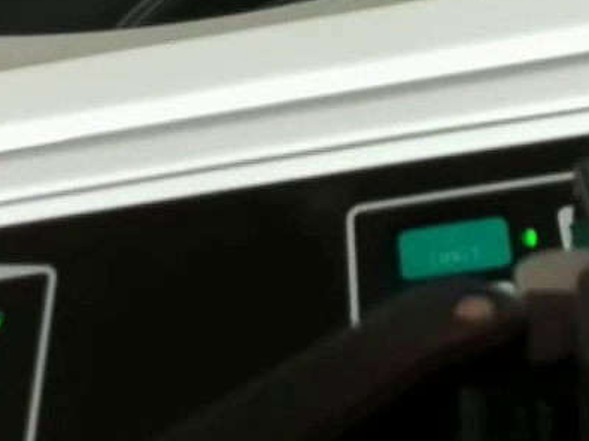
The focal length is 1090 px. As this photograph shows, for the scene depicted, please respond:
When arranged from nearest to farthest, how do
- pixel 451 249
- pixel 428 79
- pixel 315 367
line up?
pixel 315 367 < pixel 451 249 < pixel 428 79

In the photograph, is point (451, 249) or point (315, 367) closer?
point (315, 367)

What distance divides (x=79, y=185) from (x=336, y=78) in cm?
6.5

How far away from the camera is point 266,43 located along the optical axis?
273mm

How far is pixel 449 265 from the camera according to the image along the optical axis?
0.758 ft

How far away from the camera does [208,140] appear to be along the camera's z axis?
0.863 feet

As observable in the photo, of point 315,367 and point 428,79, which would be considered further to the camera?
point 428,79

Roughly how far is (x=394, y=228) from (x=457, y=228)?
0.54 inches

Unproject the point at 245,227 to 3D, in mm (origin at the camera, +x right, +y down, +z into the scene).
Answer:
(-11, 1, 248)

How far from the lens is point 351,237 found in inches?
9.46

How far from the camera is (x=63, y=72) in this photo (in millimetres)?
286

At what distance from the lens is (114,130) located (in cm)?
27.4

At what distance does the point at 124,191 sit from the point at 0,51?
90mm

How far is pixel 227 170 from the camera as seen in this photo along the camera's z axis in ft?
0.845

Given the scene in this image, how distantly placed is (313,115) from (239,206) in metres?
0.029

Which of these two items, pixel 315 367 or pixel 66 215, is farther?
pixel 66 215

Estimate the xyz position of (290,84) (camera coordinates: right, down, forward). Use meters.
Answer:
(-0.001, -0.033, 0.264)

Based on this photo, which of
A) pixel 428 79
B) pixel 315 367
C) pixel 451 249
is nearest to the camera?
pixel 315 367

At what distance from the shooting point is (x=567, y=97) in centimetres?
24.4

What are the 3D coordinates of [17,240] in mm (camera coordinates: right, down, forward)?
(-63, 4, 262)

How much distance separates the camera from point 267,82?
265 mm

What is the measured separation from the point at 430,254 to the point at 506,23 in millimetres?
64
